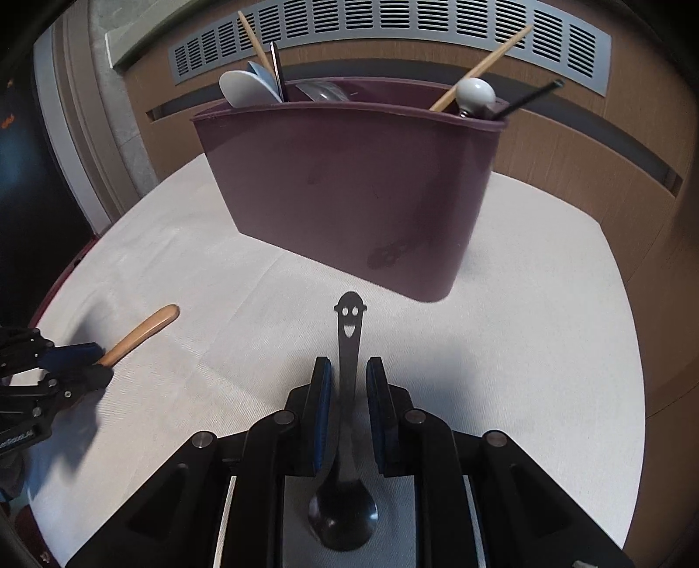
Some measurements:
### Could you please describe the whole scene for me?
A purple plastic container holding several utensils stands on a table with a white covering, in front of a brown panel with a metal vent. A dark spoon with a cut-out face on its handle lies between the jaws of a black gripper in the foreground. On the left, another black gripper is at one end of a wooden-looking handle.

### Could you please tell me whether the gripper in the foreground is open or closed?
It is open.

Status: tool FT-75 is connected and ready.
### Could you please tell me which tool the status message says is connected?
The connected tool is FT-75.

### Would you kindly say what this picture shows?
The picture shows black robotic grippers at a white-covered table with a spoon and a purple container of utensils.

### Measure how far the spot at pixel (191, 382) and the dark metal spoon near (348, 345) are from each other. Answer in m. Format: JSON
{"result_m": 0.092}

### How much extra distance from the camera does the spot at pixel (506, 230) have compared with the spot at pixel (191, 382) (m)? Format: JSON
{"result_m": 0.061}

